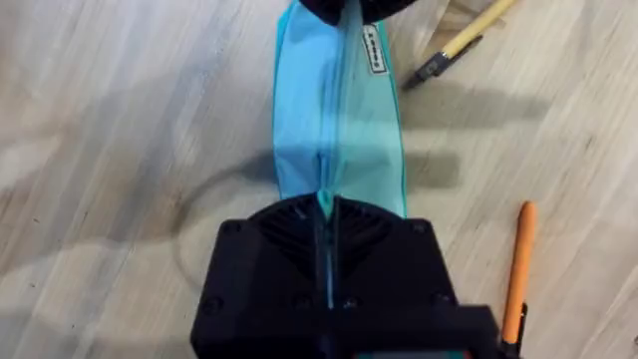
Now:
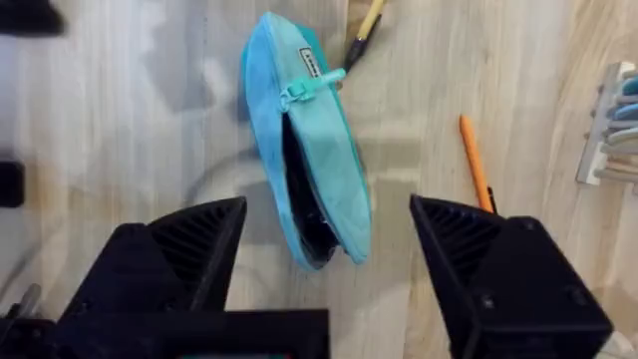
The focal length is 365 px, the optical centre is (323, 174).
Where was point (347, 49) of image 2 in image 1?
[423, 61]
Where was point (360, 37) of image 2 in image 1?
[444, 53]
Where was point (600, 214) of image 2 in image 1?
out of view
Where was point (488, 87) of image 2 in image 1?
[576, 180]
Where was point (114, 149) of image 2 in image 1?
[94, 63]
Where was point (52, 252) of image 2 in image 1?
out of view
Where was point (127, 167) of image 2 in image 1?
[100, 90]
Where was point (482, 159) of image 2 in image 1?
[531, 264]
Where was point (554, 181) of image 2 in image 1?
[609, 331]
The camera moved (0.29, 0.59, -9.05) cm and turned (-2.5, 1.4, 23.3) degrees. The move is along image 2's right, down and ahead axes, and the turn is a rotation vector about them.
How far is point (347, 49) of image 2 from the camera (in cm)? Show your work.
Match in image 1: (423, 61)
Lens distortion: small
Without the rotation = (423, 61) rotated by (2.5, -1.4, -23.3) degrees = (359, 15)
Shift in y = 15 - 49 = -34 px
Pixels from centre = 15 - 174 = -159 px
Depth = (focal length * move down - pixels from centre * move ahead) / shift = (365 * 0.59 - (-159) * (-9.05)) / (-34) = (215.35 - 1438.95) / (-34) = -1223.6 / (-34) = 36.0 cm
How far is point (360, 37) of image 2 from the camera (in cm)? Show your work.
Match in image 1: (444, 53)
Lens distortion: small
Without the rotation = (444, 53) rotated by (2.5, -1.4, -23.3) degrees = (375, -1)
Shift in y = -1 - 37 = -38 px
Pixels from centre = -1 - 174 = -175 px
Depth = (focal length * move down - pixels from centre * move ahead) / shift = (365 * 0.59 - (-175) * (-9.05)) / (-38) = (215.35 - 1583.75) / (-38) = -1368.4 / (-38) = 36.0 cm
